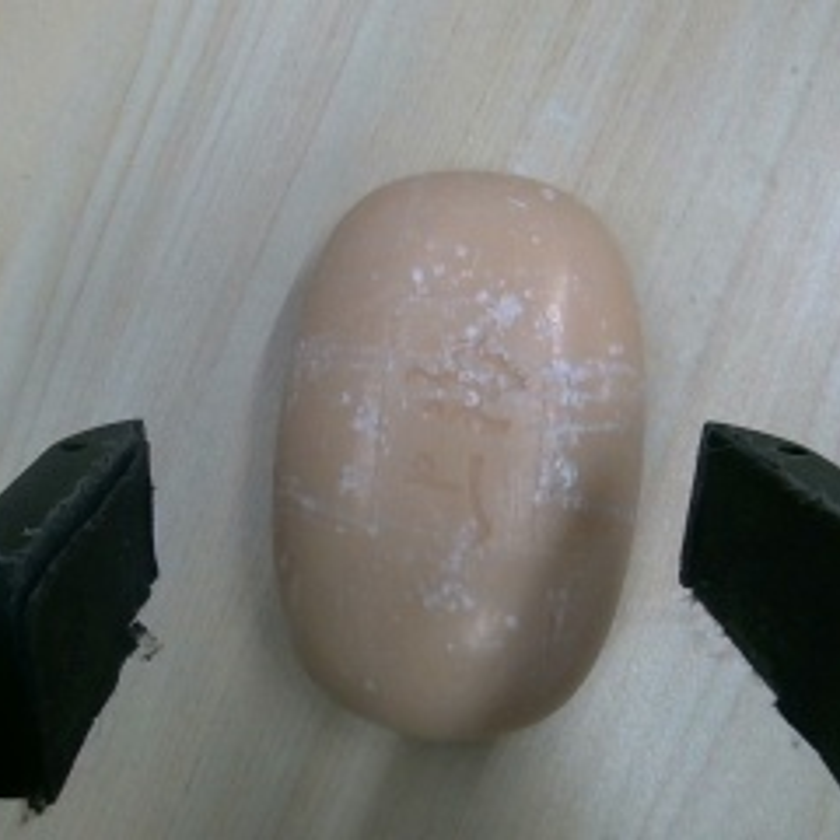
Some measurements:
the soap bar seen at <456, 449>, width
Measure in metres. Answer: Approximately 0.058 metres.
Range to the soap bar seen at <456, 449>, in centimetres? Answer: That's 11.4 centimetres.
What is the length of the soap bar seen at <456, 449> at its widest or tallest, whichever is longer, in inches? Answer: My estimate is 3.6 inches.
